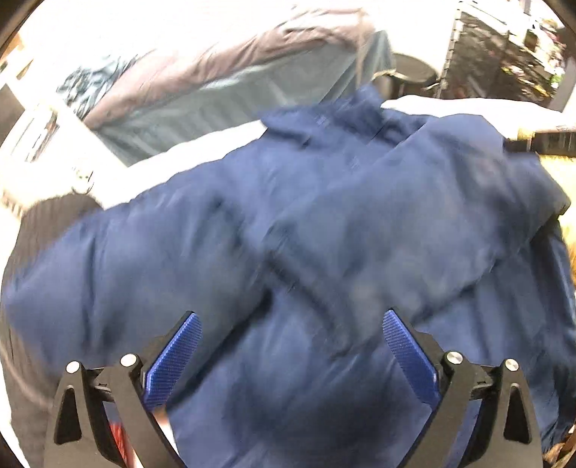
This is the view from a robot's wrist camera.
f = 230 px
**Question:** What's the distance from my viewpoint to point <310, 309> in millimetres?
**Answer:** About 204 mm.

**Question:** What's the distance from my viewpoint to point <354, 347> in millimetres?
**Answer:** About 186 mm.

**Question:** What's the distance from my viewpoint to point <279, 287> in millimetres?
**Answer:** About 219 mm.

